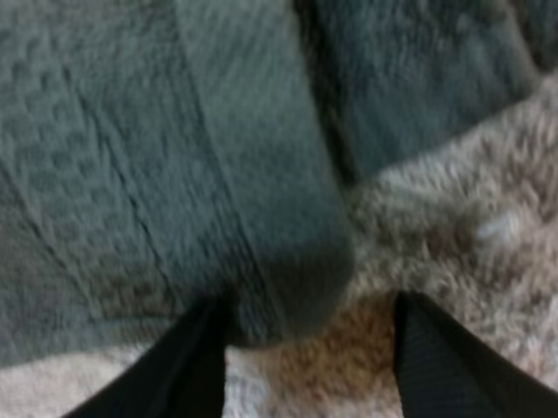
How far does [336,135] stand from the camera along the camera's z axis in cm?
11.3

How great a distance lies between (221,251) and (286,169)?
2.5 cm

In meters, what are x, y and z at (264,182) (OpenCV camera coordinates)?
(-0.005, -0.008, 0.115)

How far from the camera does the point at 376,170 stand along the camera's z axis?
0.376 ft

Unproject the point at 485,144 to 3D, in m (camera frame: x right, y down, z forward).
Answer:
(0.041, -0.015, 0.111)

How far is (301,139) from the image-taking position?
112 millimetres

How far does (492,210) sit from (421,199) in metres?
0.014

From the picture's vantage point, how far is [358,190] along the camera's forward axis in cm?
11.6

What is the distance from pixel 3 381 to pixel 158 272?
5.1 centimetres

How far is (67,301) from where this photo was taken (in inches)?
5.08

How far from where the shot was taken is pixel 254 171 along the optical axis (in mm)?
115

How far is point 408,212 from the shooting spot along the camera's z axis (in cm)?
11.6

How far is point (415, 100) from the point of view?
0.110 meters

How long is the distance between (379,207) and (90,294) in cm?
7.1

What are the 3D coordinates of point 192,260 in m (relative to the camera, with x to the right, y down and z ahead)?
(-0.022, 0.010, 0.123)

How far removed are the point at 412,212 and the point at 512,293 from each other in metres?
0.026

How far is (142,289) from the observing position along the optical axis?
0.413 ft

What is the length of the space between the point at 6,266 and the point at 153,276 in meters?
0.034
